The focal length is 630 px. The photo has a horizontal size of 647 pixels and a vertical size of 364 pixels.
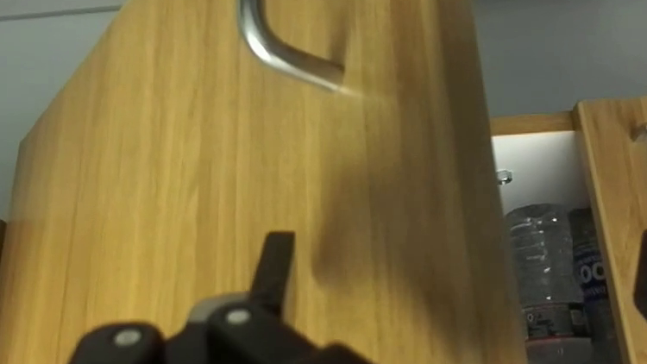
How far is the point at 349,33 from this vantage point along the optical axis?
0.174 meters

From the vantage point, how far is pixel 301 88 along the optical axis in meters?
0.188

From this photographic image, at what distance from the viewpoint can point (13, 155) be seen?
0.943 m

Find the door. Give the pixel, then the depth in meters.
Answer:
(251, 183), 0.201 meters

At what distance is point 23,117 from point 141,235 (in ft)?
2.597

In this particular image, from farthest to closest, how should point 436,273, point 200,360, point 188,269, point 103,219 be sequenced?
point 103,219 → point 188,269 → point 436,273 → point 200,360

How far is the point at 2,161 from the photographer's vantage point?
941 mm

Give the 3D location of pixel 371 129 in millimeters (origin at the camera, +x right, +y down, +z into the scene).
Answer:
(12, -13, 159)

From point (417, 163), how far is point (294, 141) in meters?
0.053

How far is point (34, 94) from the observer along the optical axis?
3.173 feet

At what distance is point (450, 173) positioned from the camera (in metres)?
0.137

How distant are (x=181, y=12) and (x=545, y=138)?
338 millimetres

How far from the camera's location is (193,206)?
0.763 feet

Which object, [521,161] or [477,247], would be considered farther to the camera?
[521,161]

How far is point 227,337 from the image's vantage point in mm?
110

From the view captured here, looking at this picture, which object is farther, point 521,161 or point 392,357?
point 521,161

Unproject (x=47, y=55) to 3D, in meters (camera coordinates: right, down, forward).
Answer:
(-0.425, -0.195, 0.985)

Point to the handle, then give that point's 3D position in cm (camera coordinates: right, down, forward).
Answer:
(251, 0), at (-1.9, -4.7, 16.4)

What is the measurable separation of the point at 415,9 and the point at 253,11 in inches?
1.64
